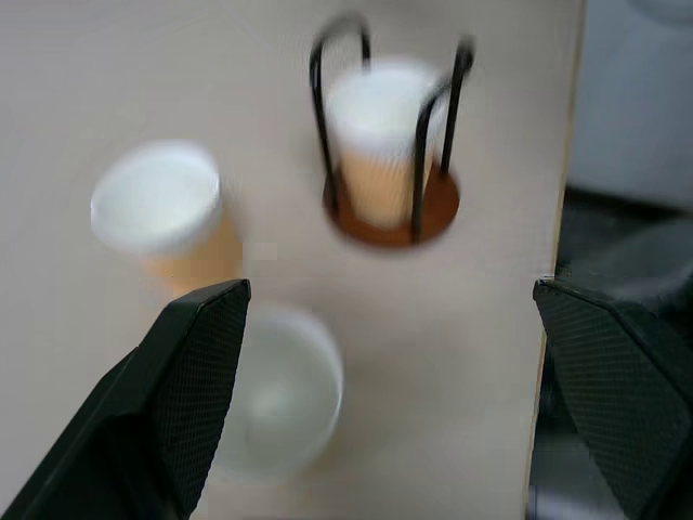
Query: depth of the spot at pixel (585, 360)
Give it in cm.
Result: 8.3 centimeters.
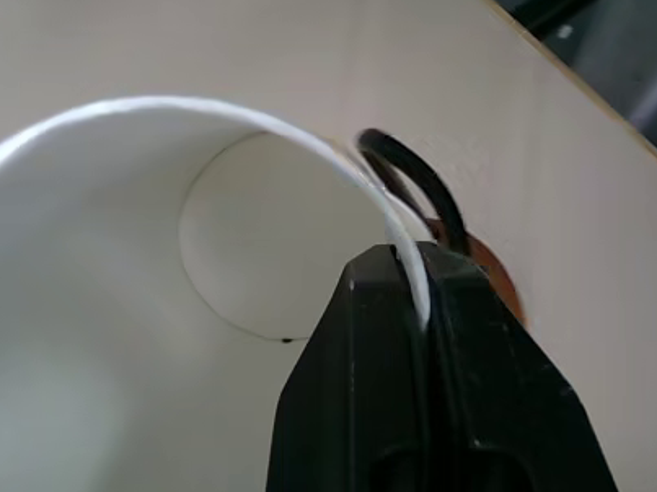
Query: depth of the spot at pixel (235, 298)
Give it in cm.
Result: 15.2 centimeters.
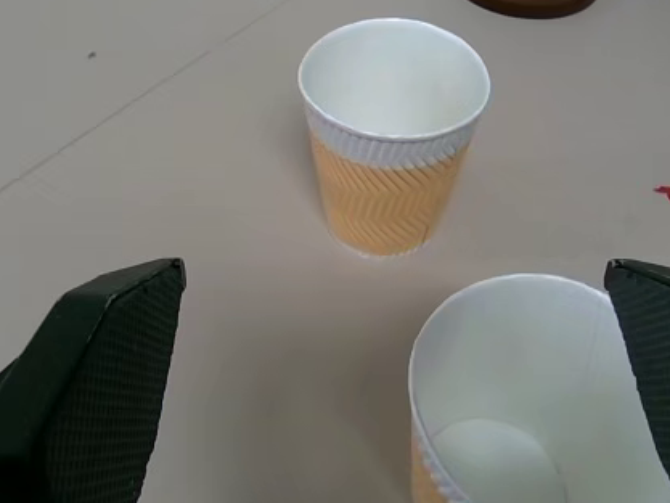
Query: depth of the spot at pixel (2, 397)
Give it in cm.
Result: 6.3 centimeters.
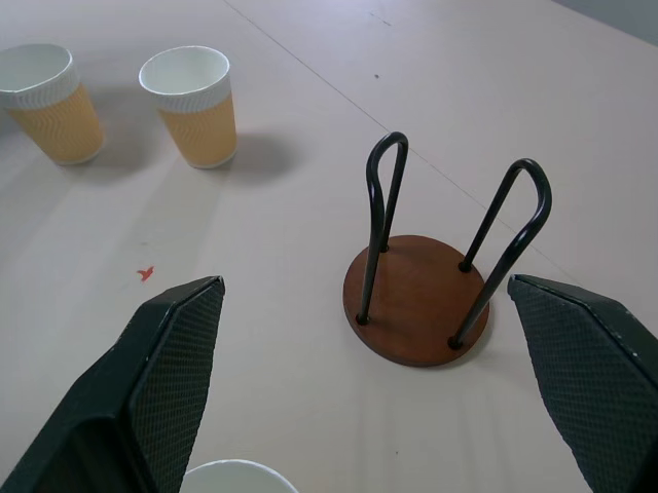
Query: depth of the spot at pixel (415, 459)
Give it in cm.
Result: 23.9 centimeters.
